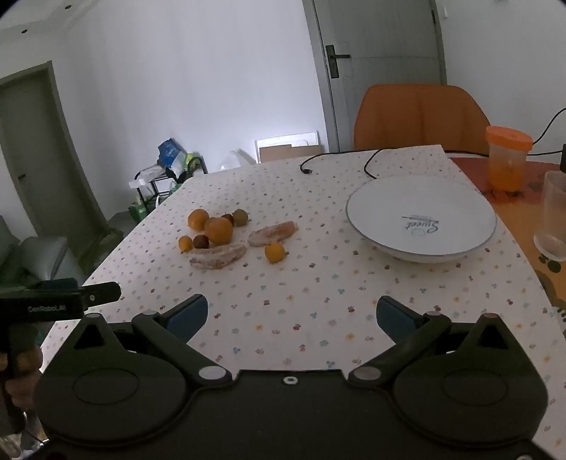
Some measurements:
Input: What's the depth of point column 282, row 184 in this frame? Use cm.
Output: Its depth is about 53.1 centimetres.
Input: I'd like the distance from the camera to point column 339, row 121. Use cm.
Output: Approximately 164.9 centimetres.
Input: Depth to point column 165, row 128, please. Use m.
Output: 1.855 metres, roughly.
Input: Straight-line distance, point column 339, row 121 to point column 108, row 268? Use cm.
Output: Looks like 163.7 centimetres.
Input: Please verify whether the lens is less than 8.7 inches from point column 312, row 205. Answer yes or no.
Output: no
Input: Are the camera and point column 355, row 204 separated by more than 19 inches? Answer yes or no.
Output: no
